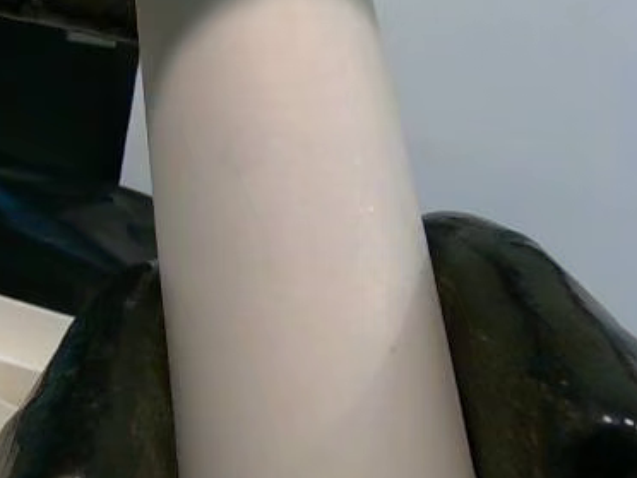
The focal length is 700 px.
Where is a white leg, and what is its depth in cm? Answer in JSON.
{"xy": [326, 466], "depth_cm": 6.6}
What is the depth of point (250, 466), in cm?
6.8
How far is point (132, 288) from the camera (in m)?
0.08
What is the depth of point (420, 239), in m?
0.08
